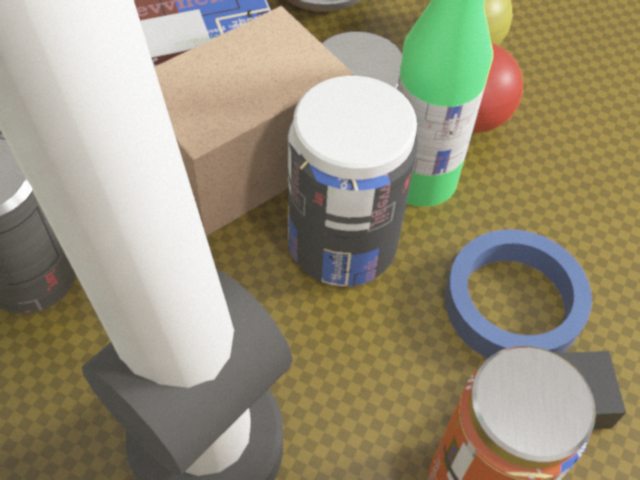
> Tell me how far into the scene the box located at (241, 110) sits, measured from the camera. In cm, please. Digits only.
57.1
> Quick sanity check: the jar located at (349, 178) more than 23 cm out from the camera?
yes
> Camera distance of point (59, 192) (cm)? Digits only.
28.5
> Along the viewing direction, how far away is point (501, 64) (cm)? Digits only.
64.1
